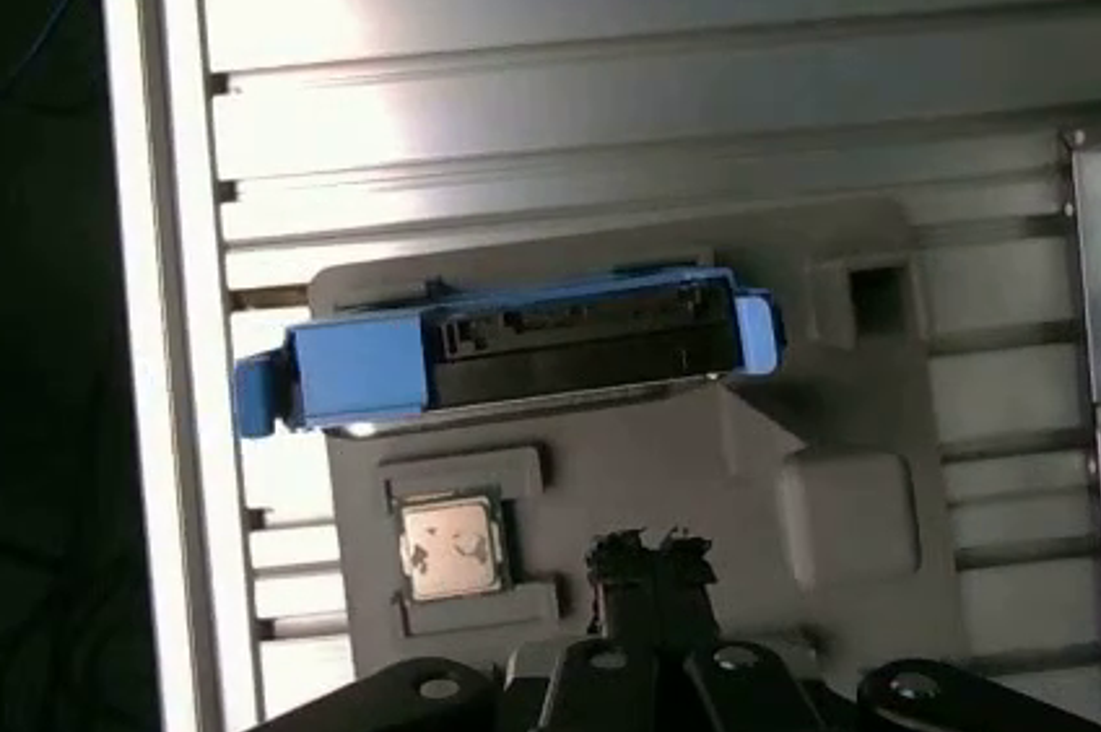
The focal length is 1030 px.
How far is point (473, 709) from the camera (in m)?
0.104
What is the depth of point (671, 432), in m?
0.365
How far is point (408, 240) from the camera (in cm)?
37.2
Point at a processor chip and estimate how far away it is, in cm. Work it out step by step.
Location: (450, 530)
Edges: (400, 552), (503, 538)
Size in the image = sqrt((503 - 400)^2 + (552 - 538)^2) = 104 px
True size ≈ 3.5 cm
Depth = focal length * true size / size in the image = 1030 * 3.5 / 104 = 34.7 cm
